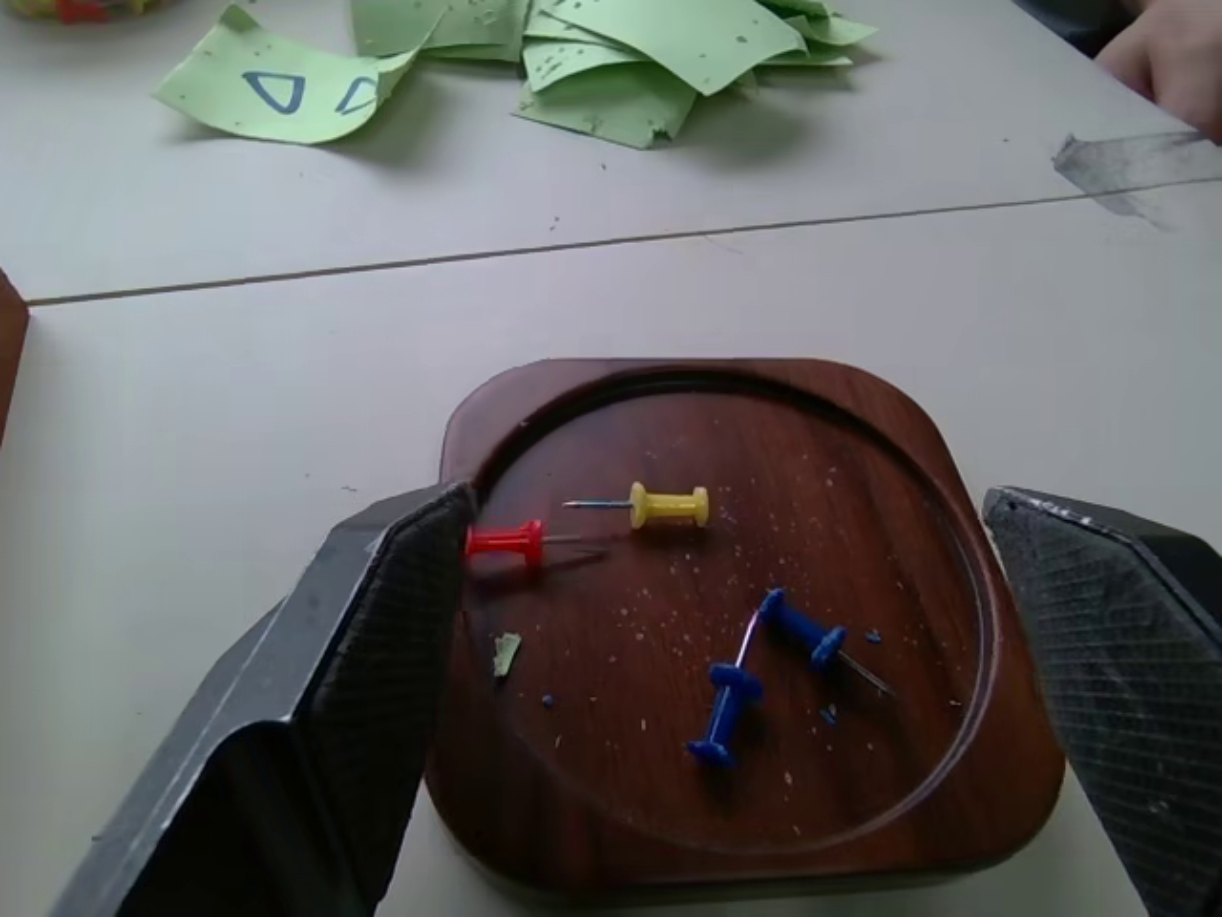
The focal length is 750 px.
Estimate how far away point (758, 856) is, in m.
0.107
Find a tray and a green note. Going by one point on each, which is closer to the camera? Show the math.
Tray: at (579, 797), depth: about 10.9 cm
Green note: at (249, 81), depth: about 23.3 cm
Depths: 10.9 < 23.3
Closer to the camera: tray
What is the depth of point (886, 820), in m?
0.111
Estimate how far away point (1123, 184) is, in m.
0.260
